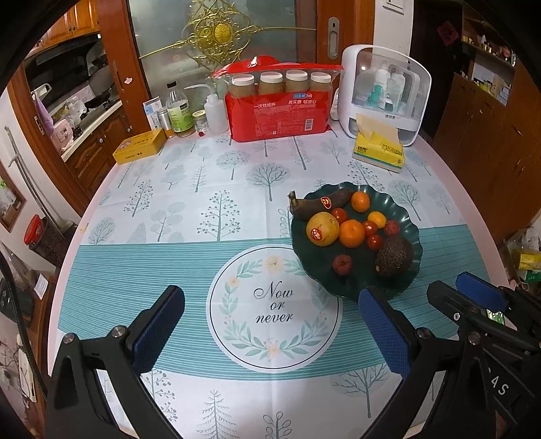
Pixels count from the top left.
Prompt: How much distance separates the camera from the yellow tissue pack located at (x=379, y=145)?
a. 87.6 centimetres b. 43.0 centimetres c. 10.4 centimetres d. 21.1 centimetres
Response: b.

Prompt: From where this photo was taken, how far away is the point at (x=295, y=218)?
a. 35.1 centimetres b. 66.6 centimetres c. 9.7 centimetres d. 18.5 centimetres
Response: a.

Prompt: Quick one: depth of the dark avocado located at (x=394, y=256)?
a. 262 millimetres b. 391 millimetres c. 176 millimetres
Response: a.

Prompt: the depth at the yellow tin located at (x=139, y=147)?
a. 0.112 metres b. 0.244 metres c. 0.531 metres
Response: c.

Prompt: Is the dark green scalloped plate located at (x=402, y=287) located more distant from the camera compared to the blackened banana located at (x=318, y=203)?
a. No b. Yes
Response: a.

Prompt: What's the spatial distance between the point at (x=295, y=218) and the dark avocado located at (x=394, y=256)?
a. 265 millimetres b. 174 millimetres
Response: b.

